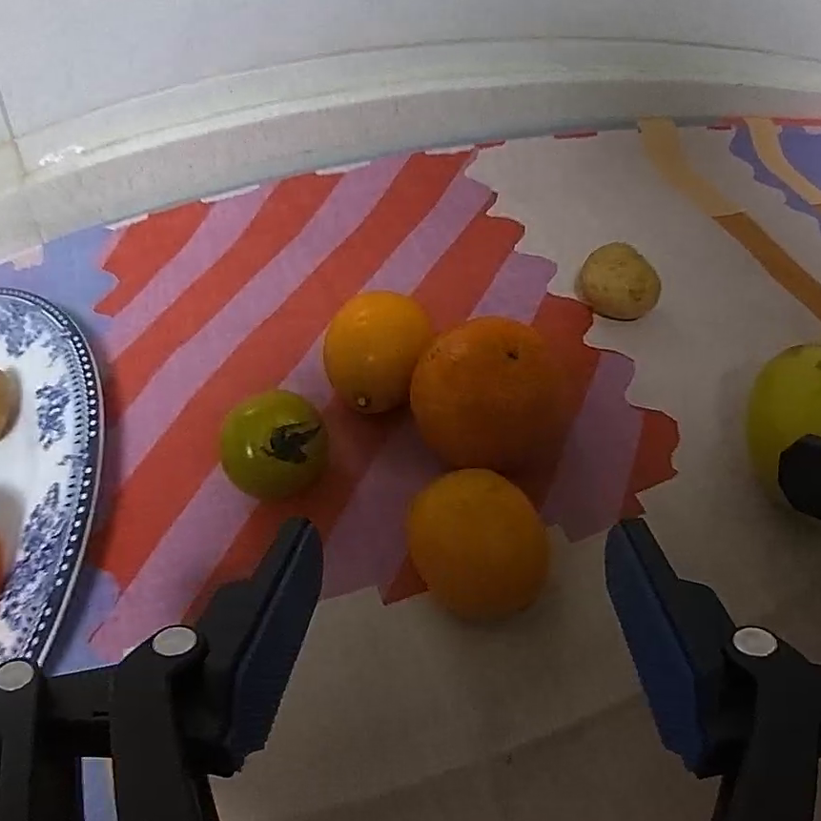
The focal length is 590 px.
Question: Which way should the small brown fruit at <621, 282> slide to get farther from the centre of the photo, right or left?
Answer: right

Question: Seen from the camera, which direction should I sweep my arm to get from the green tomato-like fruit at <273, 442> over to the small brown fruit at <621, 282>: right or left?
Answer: right

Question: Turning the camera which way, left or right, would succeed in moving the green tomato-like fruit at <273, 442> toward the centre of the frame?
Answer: left

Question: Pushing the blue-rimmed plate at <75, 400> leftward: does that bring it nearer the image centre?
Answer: no

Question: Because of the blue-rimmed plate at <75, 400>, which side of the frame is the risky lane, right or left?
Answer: left

